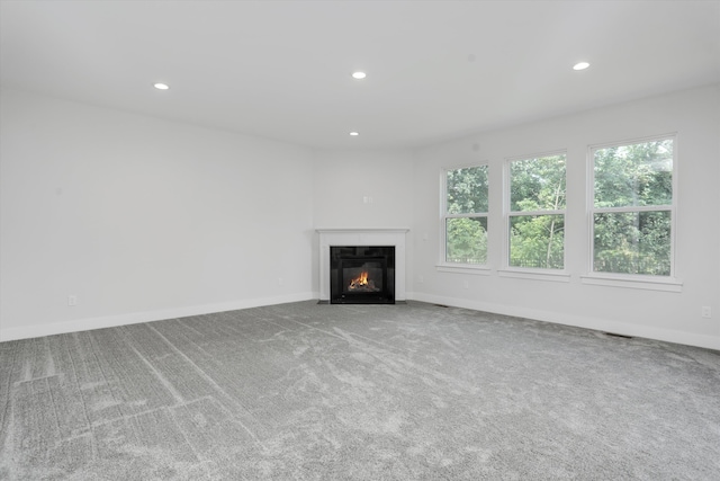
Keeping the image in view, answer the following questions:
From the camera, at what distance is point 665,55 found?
3.07m

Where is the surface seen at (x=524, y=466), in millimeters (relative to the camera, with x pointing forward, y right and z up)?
(1768, 788, -1081)

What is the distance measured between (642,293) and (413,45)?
3595 millimetres

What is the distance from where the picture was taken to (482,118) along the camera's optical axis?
480 centimetres

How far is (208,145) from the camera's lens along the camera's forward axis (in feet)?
17.2

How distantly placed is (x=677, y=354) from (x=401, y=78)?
3670 mm

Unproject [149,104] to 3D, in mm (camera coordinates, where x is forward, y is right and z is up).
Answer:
(4258, -2428, 1567)

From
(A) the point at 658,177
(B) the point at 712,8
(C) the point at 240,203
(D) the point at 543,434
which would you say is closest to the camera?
(D) the point at 543,434

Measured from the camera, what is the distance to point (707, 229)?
3.69 metres

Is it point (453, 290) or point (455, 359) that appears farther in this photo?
point (453, 290)

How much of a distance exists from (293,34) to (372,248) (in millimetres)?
3861

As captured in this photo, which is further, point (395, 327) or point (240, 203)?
point (240, 203)

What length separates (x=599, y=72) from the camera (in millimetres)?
3398

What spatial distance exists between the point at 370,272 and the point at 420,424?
4.16 metres

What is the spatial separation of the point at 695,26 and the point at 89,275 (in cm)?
608

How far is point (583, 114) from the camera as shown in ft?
14.8

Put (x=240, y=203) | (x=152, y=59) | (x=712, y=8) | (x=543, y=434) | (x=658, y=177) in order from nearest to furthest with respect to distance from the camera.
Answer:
1. (x=543, y=434)
2. (x=712, y=8)
3. (x=152, y=59)
4. (x=658, y=177)
5. (x=240, y=203)

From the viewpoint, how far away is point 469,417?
7.33 ft

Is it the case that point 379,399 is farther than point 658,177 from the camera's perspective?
No

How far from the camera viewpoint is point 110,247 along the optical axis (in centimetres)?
443

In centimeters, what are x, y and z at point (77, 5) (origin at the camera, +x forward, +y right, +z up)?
(245, -187, 156)

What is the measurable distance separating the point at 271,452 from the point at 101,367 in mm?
2046

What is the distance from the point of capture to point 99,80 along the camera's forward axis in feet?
11.8
